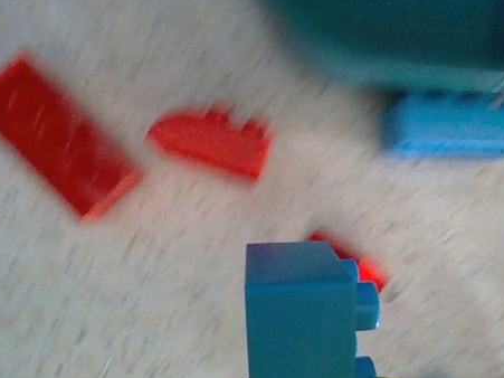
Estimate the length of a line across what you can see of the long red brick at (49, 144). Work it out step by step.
Actual size ≈ 3.1 cm
Opposite edges: (29, 166), (84, 110)
Size in pixels = √((84 − 29)² + (166 − 110)²) = 78 px
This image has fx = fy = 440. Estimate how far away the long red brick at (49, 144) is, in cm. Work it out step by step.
Depth = focal length × actual size / size in pixels = 440 × 3.1 / 78 = 17.5 cm
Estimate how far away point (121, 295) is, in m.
0.203
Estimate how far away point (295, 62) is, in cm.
20.5
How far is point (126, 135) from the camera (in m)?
0.198
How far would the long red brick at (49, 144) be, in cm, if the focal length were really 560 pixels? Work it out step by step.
Depth = focal length × actual size / size in pixels = 560 × 3.1 / 78 = 22.3 cm
